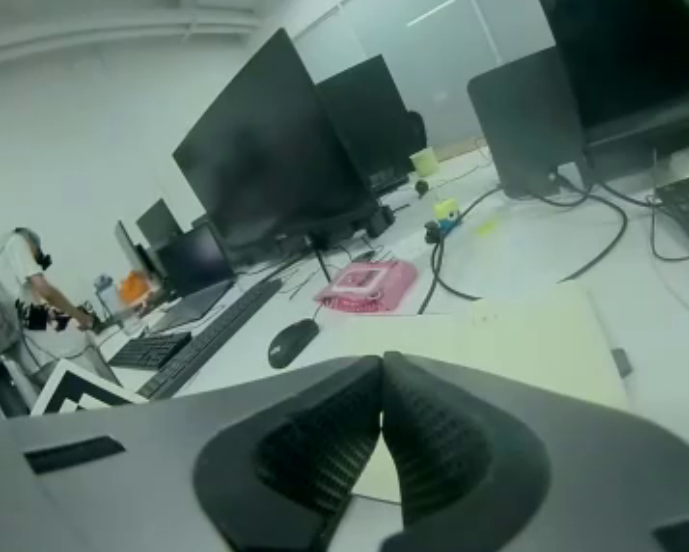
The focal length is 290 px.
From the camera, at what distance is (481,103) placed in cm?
41.4

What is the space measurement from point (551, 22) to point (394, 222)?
58.9cm

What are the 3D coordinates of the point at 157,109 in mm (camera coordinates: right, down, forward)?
(-2005, -1620, 2496)

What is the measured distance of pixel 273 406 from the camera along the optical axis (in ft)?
0.250

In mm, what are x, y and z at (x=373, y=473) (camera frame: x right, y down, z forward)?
(21, 170, 238)

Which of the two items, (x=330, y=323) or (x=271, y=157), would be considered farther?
(x=271, y=157)

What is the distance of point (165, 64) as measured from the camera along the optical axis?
2.499 metres

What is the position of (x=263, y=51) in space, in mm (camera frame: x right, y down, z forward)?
(-157, -392, 424)

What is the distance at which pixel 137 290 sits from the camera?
75.39 inches

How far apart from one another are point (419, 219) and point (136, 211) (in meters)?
2.736

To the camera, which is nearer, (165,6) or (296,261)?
(296,261)

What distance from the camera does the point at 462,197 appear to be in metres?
0.691

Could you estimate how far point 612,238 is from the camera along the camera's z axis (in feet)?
0.967

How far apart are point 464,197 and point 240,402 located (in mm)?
725

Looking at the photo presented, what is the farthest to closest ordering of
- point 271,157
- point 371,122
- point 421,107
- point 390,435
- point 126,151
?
1. point 421,107
2. point 126,151
3. point 371,122
4. point 271,157
5. point 390,435

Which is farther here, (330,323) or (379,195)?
(379,195)

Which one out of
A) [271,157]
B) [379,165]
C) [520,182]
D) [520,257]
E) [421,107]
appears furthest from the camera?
[421,107]

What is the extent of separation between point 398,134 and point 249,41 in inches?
147.70

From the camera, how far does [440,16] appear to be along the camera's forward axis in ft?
6.674

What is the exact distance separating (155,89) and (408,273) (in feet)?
11.401

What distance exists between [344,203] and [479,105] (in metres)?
0.312

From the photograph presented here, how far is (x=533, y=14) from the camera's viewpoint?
64.05 inches

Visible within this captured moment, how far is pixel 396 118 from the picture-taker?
93.6 cm
